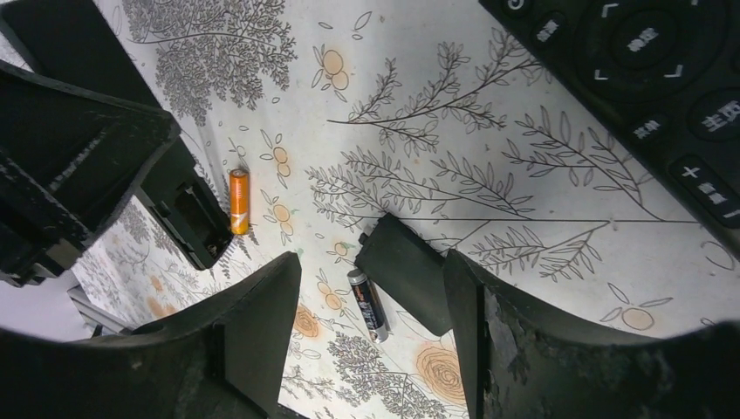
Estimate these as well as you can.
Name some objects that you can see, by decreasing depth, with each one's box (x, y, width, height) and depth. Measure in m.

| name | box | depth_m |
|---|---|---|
| orange battery | [230, 168, 20, 67] | 0.217 |
| black battery | [347, 269, 41, 74] | 0.197 |
| black remote control | [480, 0, 260, 258] | 0.089 |

